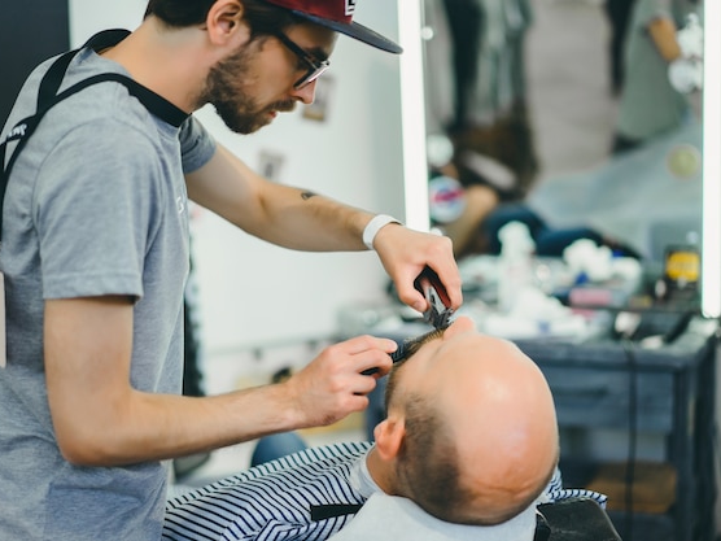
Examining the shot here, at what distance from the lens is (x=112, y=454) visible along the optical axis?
110 cm

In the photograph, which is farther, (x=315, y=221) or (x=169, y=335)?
(x=315, y=221)

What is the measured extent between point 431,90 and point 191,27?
1699mm

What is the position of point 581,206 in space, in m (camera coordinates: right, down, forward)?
(0.64, -0.18, 2.73)

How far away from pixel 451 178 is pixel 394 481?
1.65 metres

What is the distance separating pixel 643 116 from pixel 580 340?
680 millimetres

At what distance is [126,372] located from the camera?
42.7 inches

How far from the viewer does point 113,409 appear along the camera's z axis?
1.08 metres

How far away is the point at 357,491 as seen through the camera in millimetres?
1418

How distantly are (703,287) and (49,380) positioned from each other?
1.91 metres

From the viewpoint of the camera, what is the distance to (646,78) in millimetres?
2592

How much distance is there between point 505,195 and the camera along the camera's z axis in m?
2.81

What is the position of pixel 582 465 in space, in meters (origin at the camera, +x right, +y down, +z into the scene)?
(0.63, 0.55, 2.67)

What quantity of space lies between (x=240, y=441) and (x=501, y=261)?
1773 millimetres

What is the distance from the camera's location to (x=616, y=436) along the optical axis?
2805mm

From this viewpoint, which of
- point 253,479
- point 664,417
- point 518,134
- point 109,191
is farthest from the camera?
point 518,134

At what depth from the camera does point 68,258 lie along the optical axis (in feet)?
3.41

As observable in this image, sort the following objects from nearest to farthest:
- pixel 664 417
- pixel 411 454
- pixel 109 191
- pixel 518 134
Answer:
pixel 109 191, pixel 411 454, pixel 664 417, pixel 518 134

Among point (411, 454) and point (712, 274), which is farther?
point (712, 274)

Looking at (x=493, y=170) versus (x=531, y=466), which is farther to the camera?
(x=493, y=170)

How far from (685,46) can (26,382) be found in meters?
1.97

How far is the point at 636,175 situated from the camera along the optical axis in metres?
2.66

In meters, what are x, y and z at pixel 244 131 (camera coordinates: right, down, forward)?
(-0.16, -0.20, 1.33)
